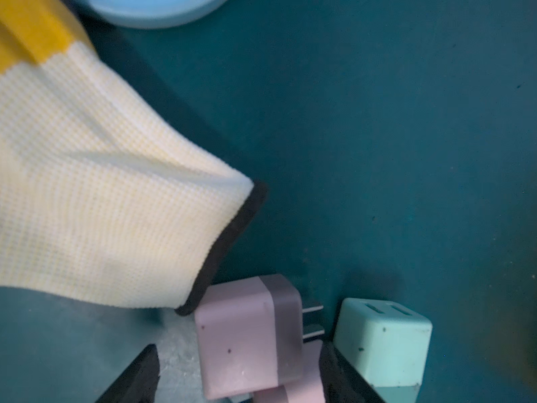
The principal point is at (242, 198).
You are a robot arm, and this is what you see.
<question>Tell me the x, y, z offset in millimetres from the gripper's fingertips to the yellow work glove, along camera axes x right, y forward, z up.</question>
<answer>[-52, -30, 56]</answer>
